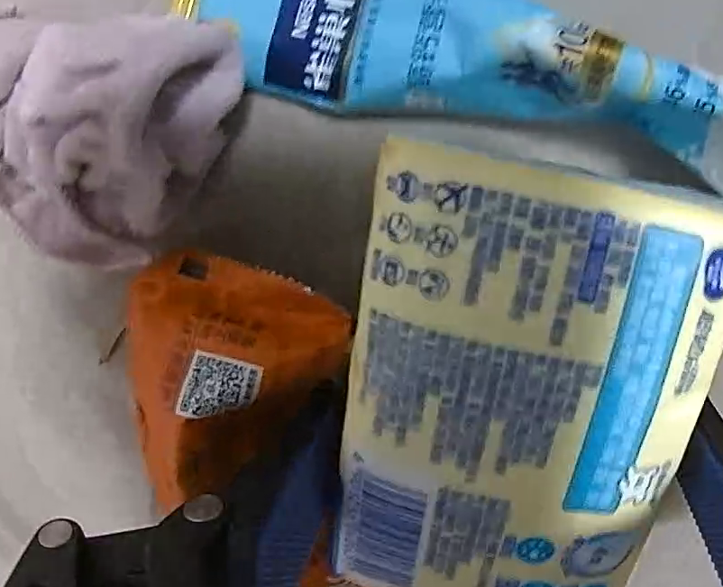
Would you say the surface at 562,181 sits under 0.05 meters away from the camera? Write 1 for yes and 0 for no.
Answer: 0
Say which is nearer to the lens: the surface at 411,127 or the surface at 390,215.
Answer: The surface at 390,215.
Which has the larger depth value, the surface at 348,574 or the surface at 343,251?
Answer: The surface at 343,251.
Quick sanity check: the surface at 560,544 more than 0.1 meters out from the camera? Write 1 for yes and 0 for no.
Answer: 0
